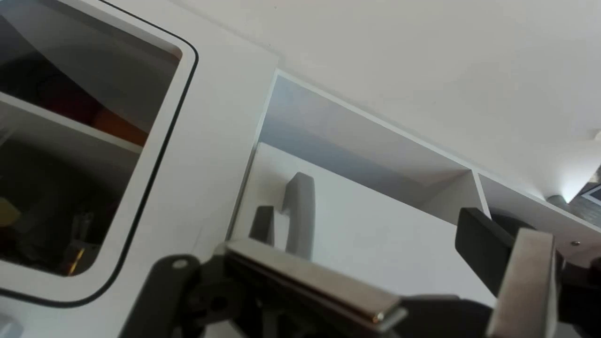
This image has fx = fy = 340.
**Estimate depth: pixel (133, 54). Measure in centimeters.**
About 27.5 cm.

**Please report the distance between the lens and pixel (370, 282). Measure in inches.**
About 8.9 in.

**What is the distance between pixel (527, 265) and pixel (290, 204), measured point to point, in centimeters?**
About 13.6 cm.

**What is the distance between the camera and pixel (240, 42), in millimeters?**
About 305 mm.

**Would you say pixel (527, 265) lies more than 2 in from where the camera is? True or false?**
True.

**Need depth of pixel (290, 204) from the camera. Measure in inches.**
About 8.3 in.

